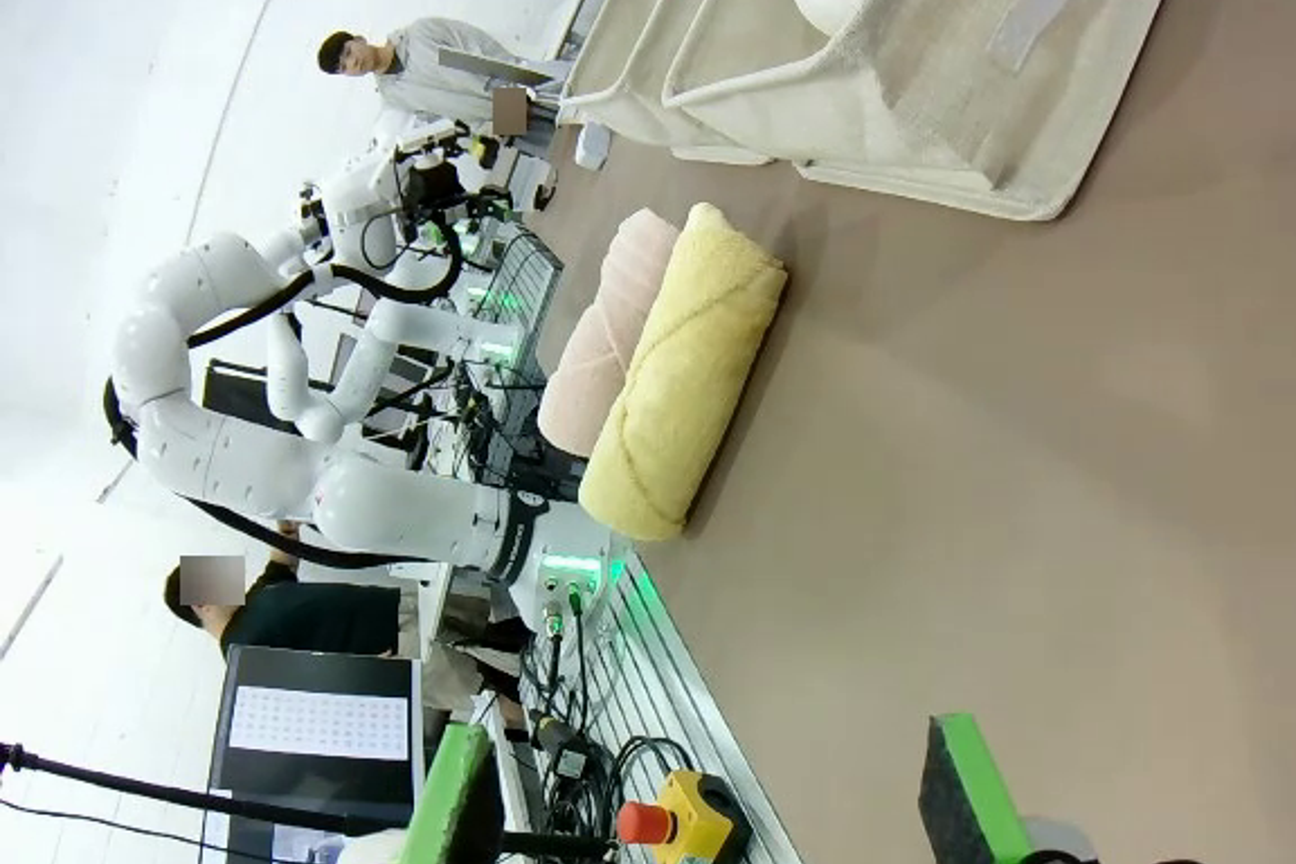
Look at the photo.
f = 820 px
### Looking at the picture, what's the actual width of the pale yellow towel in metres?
0.078 meters.

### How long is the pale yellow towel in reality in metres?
0.218 meters.

